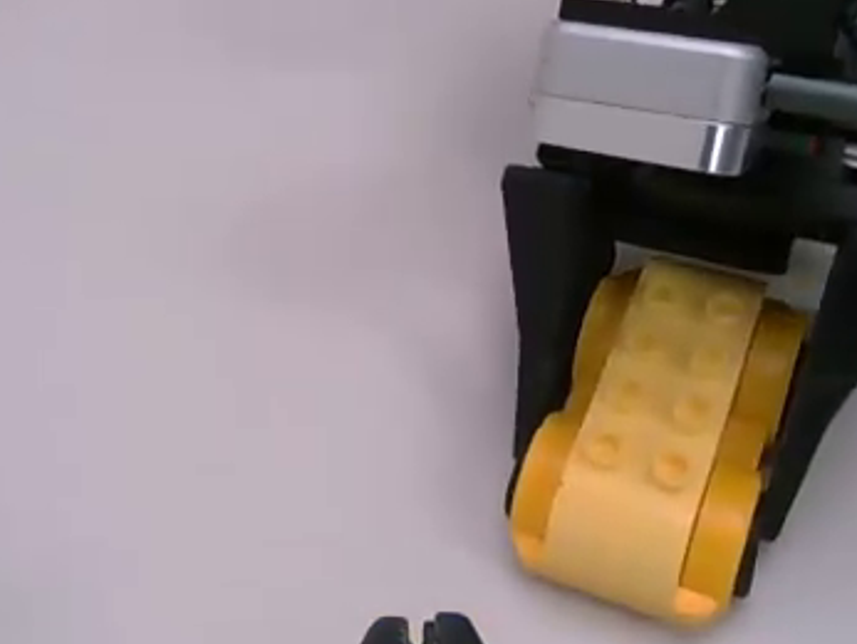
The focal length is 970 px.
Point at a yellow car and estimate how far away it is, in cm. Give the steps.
Position in the image: (650, 434)
Endpoints: (610, 602), (701, 268)
Span in the image = √((701 − 610)² + (602 − 268)²) = 346 px
Actual span ≈ 8.9 cm
Distance from the camera = focal length × actual span / span in the image = 970 × 8.9 / 346 = 25.0 cm
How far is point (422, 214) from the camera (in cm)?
34.2
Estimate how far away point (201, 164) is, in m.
0.376
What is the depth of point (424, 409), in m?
0.294
